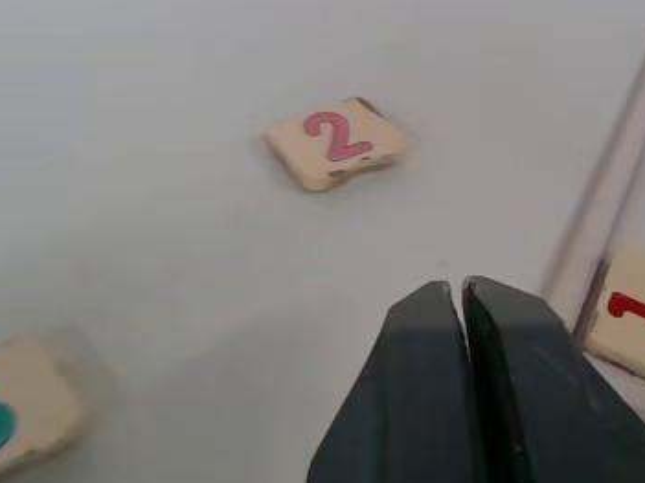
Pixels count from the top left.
Say the depth of the surface at (x=320, y=155). Give it in inches. 8 inches.
Tell me how far into the scene the surface at (x=550, y=155) sits, measured from the camera. Give it in inches. 9 inches.
How far is the surface at (x=239, y=265) from me, looking through this camera (inches)? 7 inches.
Please identify which of the surface at (x=228, y=112) and the surface at (x=72, y=403) is nearest the camera. The surface at (x=72, y=403).
